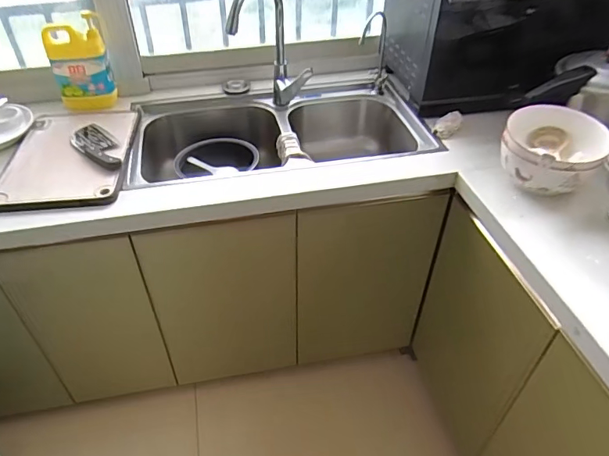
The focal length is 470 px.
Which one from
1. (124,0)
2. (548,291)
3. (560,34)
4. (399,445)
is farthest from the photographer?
(399,445)

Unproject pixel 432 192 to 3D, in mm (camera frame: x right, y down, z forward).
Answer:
(323, -90, 1198)

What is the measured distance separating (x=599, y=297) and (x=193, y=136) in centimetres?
115.5

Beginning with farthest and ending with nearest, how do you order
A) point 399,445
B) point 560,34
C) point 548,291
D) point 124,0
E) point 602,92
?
point 399,445, point 560,34, point 124,0, point 602,92, point 548,291

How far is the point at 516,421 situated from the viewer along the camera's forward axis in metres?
1.069

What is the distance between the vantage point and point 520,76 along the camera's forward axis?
142.7 centimetres

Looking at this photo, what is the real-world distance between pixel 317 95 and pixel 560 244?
79.9cm

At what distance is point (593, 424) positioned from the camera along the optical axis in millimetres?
890

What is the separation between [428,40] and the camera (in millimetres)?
1151

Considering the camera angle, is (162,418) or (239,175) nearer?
(239,175)

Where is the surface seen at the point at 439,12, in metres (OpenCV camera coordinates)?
(0.307, -0.492, 1.083)

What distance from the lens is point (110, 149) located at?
1.105m

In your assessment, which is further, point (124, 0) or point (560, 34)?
point (560, 34)

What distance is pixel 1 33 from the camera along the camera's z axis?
4.381ft

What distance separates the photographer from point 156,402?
5.055ft

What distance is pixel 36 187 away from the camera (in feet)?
3.263

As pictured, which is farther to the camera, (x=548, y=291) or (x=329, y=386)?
(x=329, y=386)

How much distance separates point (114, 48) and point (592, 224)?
48.88 inches

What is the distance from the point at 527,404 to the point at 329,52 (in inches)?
48.12

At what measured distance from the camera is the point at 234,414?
150.1cm

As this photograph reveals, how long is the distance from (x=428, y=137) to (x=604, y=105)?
395 mm

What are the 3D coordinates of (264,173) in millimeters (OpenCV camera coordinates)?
(-106, -143, 1230)

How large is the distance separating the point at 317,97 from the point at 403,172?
408 mm
